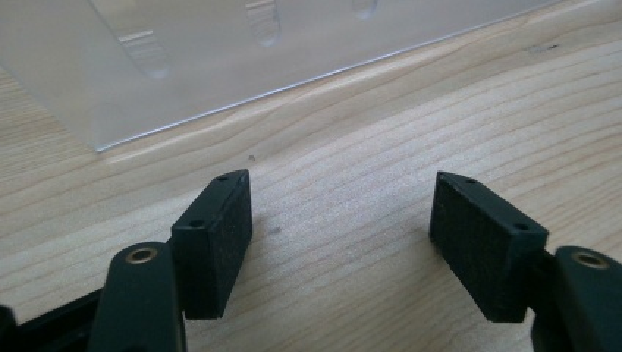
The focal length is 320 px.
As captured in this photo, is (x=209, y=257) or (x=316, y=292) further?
(x=316, y=292)

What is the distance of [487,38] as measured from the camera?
183 mm

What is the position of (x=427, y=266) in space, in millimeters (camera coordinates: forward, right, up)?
(126, 46, -36)

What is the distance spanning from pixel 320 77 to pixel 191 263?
4.80 inches

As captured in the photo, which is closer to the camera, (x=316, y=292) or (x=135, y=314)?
(x=135, y=314)

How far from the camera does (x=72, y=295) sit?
0.11 m

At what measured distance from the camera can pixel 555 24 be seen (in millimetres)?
191

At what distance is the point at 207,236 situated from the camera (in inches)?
2.60

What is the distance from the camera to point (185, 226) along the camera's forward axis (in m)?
0.07

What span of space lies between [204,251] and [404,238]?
0.09 meters

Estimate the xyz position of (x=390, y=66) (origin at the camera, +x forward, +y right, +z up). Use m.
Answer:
(0.171, 0.043, 0.059)

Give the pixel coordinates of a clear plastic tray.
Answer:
(242, 52)

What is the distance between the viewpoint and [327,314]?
0.12m

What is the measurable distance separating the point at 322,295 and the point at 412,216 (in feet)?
0.17

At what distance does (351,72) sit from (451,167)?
0.07 metres

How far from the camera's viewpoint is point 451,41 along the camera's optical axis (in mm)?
181

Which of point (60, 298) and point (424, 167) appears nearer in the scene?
point (60, 298)

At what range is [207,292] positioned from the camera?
0.07 metres
